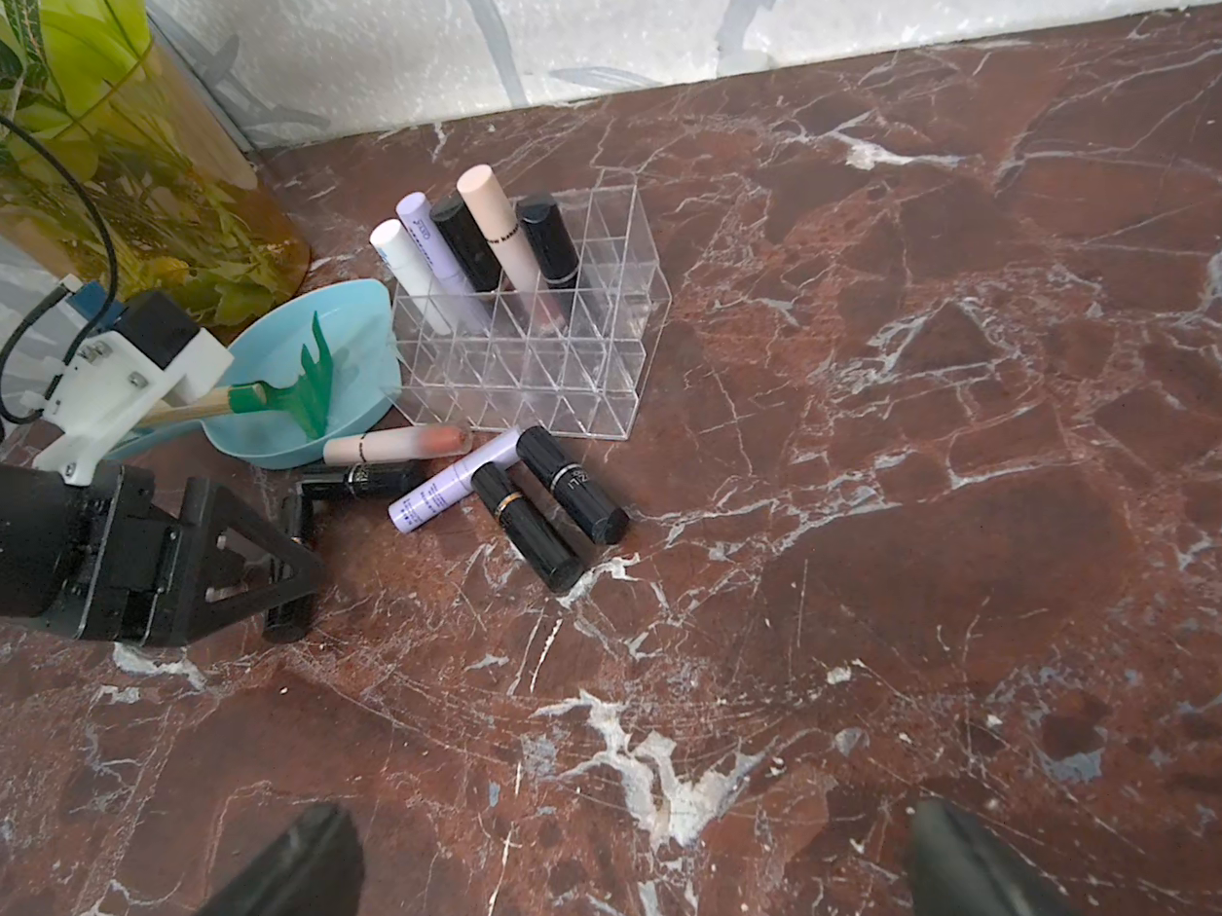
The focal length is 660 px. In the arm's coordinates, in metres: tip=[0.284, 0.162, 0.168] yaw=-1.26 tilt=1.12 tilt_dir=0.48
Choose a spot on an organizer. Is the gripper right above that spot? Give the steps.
Organizer: at (558, 368)
Where the gripper would land: (794, 910)
Error right in the picture ≈ -0.095 m
Error up in the picture ≈ 0.241 m
Picture right, in the arm's axes = (cos(yaw), sin(yaw)) = (cos(-1.26), sin(-1.26)) = (0.306, -0.952)
Picture up, in the arm's axes = (-sin(yaw), cos(yaw)) = (0.952, 0.306)
Move = error right * picture right + error up * picture up = -0.095 * (0.306, -0.952) + 0.241 * (0.952, 0.306) = (0.200, 0.164) m
Target = tip + move = (0.284, 0.162) + (0.200, 0.164) = (0.484, 0.326) m
Distance to move = sqrt(0.200^2 + 0.164^2) = 0.259 m
Lined up (within 0.02 m)? 0.259 >= 0.02, so no
